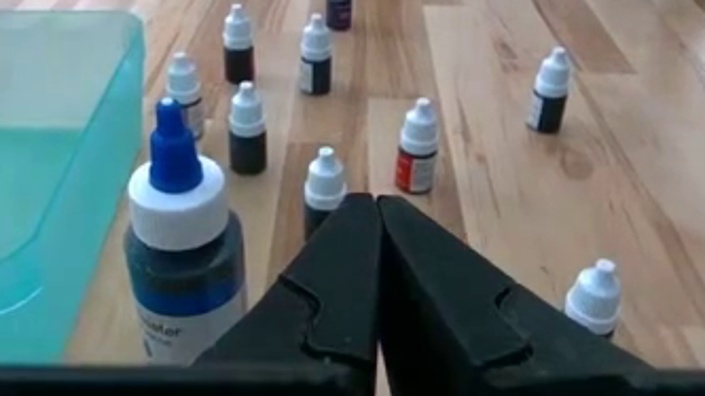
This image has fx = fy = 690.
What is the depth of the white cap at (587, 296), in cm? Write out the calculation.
Physical size ≈ 1.8 cm
Endpoints: (566, 296), (619, 296)
Size in the image = 619 - 566 = 53 px
Depth = focal length * physical size / size in the image = 690 * 1.8 / 53 = 23.4 cm
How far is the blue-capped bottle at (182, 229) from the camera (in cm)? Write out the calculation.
Physical size ≈ 3.1 cm
Endpoints: (126, 238), (237, 222)
Size in the image = sqrt((237 - 126)^2 + (238 - 222)^2) = 112 px
Depth = focal length * physical size / size in the image = 690 * 3.1 / 112 = 19.1 cm
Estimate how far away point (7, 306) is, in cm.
21.7
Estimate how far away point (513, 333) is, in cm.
6.4
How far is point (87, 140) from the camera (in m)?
0.271
